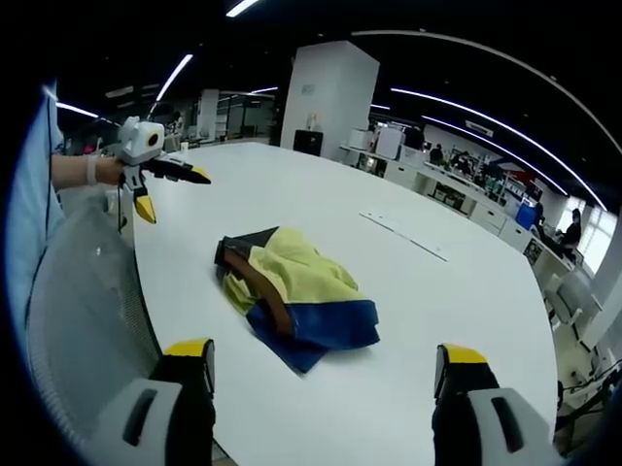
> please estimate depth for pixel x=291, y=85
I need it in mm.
2458 millimetres
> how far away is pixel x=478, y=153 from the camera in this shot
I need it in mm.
4205 millimetres
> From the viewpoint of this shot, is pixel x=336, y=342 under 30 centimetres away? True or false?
true
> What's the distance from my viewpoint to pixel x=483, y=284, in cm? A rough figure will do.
40 centimetres
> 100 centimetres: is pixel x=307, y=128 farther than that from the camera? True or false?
true
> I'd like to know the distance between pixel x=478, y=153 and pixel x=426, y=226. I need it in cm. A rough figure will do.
618 centimetres
